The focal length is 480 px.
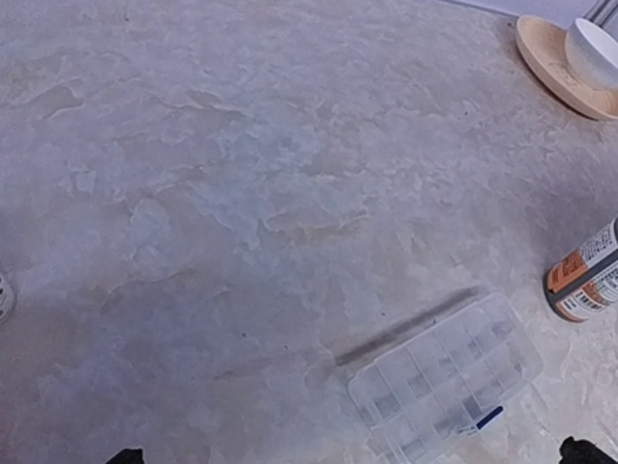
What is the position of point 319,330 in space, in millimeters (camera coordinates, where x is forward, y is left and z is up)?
(282, -6, -58)

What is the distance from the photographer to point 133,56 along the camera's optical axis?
35.4cm

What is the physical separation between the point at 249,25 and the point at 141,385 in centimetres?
32.6

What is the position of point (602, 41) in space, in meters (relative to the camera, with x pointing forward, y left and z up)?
(0.564, -0.413, 0.276)

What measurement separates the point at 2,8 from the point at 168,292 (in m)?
0.314

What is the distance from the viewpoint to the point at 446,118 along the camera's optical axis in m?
0.431

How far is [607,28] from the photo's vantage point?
2.356 feet

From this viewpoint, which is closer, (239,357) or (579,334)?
(239,357)

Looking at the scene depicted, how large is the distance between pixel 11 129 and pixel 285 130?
0.660 ft

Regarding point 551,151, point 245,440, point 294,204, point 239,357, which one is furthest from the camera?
point 551,151

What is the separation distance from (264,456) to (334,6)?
0.437 m

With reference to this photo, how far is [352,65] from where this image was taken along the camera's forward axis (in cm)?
43.0

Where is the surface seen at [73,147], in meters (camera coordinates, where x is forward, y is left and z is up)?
(0.295, 0.158, 0.056)

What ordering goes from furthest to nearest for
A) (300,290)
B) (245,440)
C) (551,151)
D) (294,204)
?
(551,151)
(294,204)
(300,290)
(245,440)

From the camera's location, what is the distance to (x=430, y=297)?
1.043 feet

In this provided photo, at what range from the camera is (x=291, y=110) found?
14.66 inches

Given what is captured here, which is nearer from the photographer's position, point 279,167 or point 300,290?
point 300,290

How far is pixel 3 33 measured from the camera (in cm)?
32.7

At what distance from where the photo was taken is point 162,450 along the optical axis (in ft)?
0.718

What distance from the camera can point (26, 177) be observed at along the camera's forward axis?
0.273m

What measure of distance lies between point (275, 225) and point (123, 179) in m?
0.103

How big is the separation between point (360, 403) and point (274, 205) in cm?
13.8

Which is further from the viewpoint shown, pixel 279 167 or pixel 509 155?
pixel 509 155
